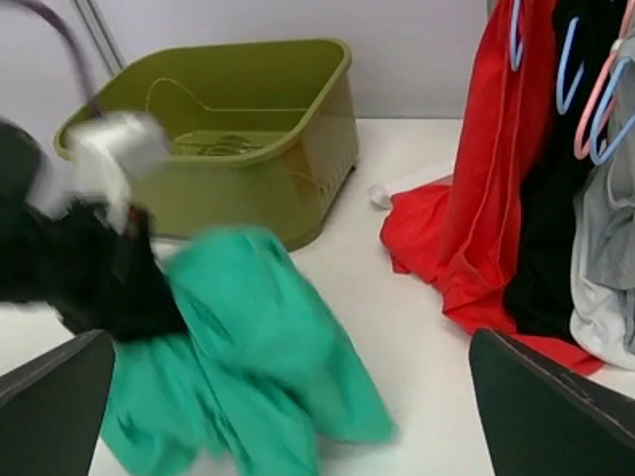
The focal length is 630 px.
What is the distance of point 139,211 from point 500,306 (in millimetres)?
369

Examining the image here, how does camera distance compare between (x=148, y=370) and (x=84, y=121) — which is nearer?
(x=148, y=370)

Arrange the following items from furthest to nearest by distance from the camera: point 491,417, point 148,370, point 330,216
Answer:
point 330,216
point 148,370
point 491,417

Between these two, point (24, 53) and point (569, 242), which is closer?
point (569, 242)

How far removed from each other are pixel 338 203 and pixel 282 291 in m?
0.409

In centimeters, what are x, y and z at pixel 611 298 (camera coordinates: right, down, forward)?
(26.8, 5.6, 57.8)

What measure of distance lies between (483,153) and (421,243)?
17.5 centimetres

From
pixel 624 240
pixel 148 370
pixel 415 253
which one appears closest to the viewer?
pixel 148 370

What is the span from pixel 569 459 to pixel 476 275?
20.70 inches

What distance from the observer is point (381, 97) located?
1004mm

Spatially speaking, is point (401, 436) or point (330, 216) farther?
point (330, 216)

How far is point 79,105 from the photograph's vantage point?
1.115 m

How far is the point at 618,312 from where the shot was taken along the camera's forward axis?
1.881ft

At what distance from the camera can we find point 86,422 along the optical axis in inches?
5.08

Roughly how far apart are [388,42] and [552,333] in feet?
1.733

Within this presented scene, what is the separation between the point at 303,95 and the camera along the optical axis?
3.044 feet

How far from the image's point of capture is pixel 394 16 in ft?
2.972

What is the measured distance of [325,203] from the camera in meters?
0.807

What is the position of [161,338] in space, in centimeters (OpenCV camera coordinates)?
(-11.7, 7.5, 46.3)

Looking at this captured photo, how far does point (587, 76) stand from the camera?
454mm

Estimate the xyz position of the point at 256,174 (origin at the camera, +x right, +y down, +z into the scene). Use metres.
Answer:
(-0.069, -0.070, 0.706)

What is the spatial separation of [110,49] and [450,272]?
0.823 meters

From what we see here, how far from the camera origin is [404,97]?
989 mm
